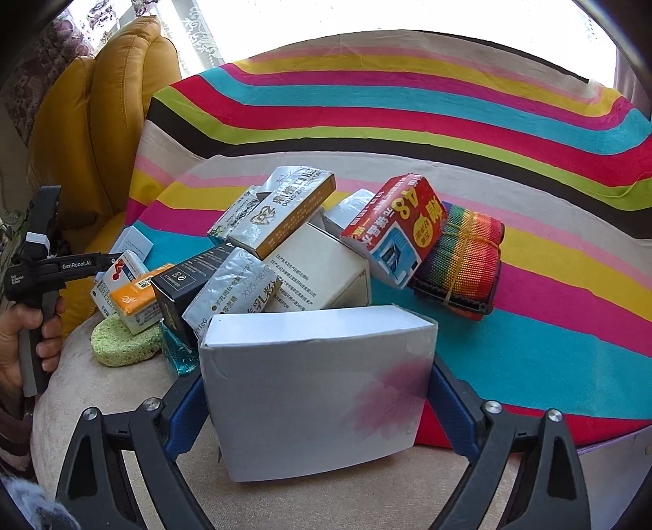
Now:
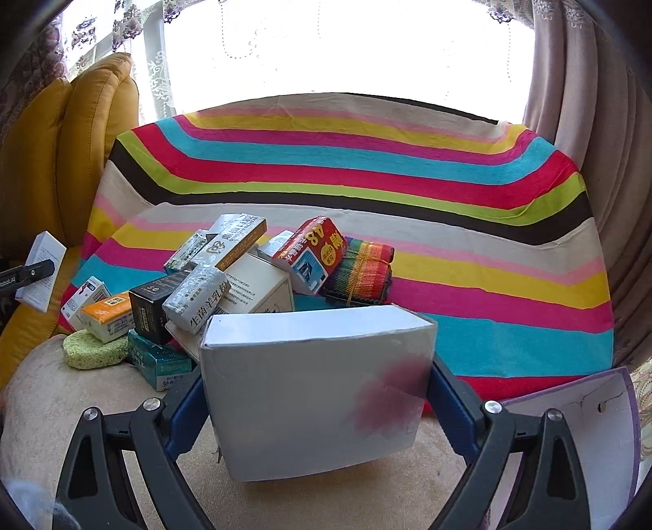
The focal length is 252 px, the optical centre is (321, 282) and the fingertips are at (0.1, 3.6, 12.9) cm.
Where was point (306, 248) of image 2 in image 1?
[393, 224]
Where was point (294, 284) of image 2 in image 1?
[374, 277]
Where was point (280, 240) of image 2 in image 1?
[355, 204]
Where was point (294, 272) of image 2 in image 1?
[374, 261]
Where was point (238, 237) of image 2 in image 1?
[295, 201]
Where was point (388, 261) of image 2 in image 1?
[497, 244]
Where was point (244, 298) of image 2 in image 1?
[300, 299]
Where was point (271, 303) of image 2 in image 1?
[339, 301]
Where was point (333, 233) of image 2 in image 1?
[430, 200]
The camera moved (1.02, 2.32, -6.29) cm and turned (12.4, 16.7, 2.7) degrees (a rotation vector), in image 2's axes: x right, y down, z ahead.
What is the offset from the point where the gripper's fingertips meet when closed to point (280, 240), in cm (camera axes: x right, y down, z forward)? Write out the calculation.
Match in image 1: (355, 204)
Lens distortion: too large to triangulate
Estimated depth ≈ 23.7 cm
Right of the camera = (x - centre x) * depth / focal length = (280 - 321) * 23.7 / 252 = -3.9 cm
Down from the camera = (y - centre y) * depth / focal length = (240 - 282) * 23.7 / 252 = -3.9 cm
From the fingertips = (right, down, depth) - fingertips = (-3.9, -3.9, 23.7) - (0.1, 3.6, 12.9) = (-4.0, -7.5, 10.8) cm
Between the fingers? no
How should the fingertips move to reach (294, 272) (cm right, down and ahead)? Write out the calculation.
Match in image 1: (374, 261)
Lens distortion: small
Corrected for the turn = (374, 261) rotated by (-12.4, -16.7, -2.7) degrees = (300, 315)
Shift in y = 315 - 272 = 43 px
Pixels from centre = 315 - 282 = 33 px
Depth = (focal length * move down - pixels from centre * move ahead) / shift = (252 * 2.32 - 33 * (-6.29)) / 43 = (584.64 - (-207.57)) / 43 = 792.21 / 43 = 18.4 cm
Right of the camera = (x - centre x) * depth / focal length = (294 - 321) * 18.4 / 252 = -2.0 cm
Down from the camera = (y - centre y) * depth / focal length = (272 - 282) * 18.4 / 252 = -0.7 cm
From the fingertips = (right, down, depth) - fingertips = (-2.0, -0.7, 18.4) - (0.1, 3.6, 12.9) = (-2.1, -4.3, 5.5) cm
Between the fingers? no
